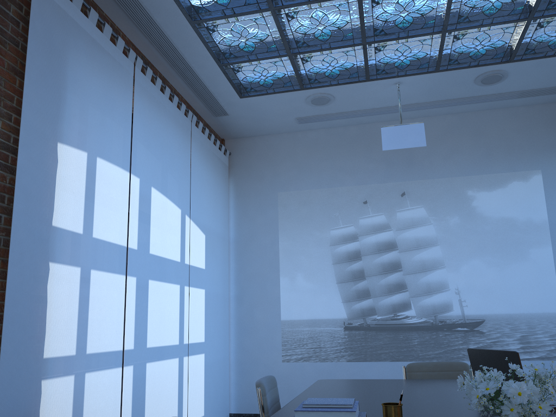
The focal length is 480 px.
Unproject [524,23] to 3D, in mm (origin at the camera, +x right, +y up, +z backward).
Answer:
(2359, 1955, -4610)

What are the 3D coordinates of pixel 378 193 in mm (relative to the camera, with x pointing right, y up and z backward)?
(1369, 467, -6577)

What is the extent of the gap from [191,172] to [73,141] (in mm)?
2222

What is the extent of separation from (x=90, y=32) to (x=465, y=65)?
12.8 feet

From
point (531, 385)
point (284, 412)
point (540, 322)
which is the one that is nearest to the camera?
point (531, 385)

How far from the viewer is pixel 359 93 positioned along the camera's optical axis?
590 centimetres

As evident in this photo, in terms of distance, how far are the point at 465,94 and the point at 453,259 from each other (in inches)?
81.7

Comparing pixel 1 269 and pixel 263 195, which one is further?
pixel 263 195

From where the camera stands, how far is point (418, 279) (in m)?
6.24

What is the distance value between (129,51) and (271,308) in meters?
3.72

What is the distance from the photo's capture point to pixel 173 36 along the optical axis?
183 inches

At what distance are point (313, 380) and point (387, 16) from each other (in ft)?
14.5

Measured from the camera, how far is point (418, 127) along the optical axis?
5.33 meters

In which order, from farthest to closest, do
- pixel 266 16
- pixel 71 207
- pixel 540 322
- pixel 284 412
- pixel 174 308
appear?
pixel 540 322 → pixel 174 308 → pixel 266 16 → pixel 71 207 → pixel 284 412

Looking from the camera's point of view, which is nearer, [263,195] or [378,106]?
[378,106]

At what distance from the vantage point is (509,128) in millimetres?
6343

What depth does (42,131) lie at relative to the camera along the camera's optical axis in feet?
10.6

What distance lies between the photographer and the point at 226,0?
4.18 metres

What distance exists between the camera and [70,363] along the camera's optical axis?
3.34 meters

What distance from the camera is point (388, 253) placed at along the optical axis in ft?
21.0

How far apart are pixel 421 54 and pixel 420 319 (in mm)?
3199

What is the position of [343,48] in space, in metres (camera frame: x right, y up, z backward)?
(0.68, 1.85, -4.96)
